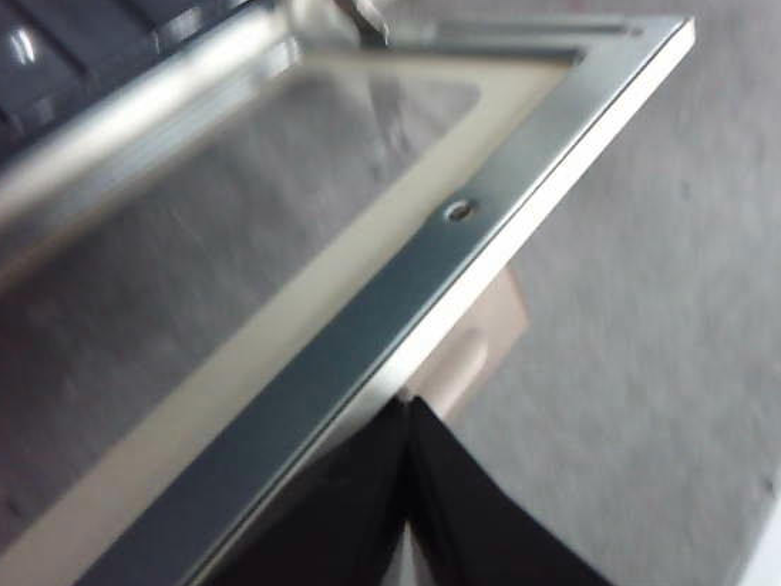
Right now, the handle at (x=490, y=330) is 5.0 centimeters from the gripper tips.
